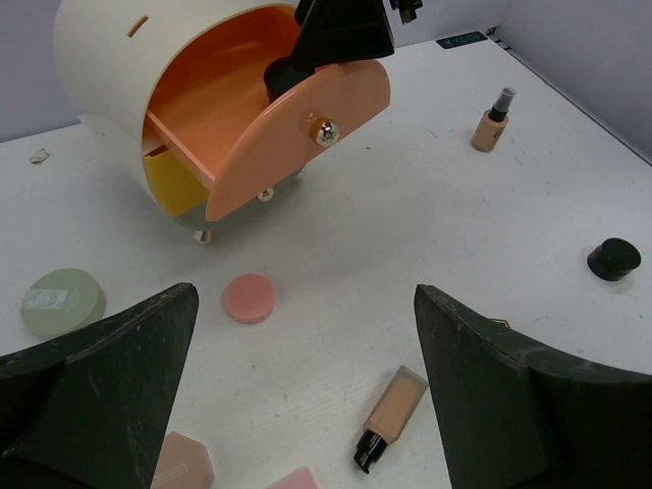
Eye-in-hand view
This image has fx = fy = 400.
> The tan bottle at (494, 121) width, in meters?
Close to 0.035 meters.
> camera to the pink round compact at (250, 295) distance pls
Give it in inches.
17.4 inches, roughly.
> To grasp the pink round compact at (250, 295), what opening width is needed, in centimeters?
Close to 5.6 centimeters.
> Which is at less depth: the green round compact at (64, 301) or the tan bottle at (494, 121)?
The green round compact, it seems.
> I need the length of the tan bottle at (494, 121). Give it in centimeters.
Probably 9.3 centimeters.
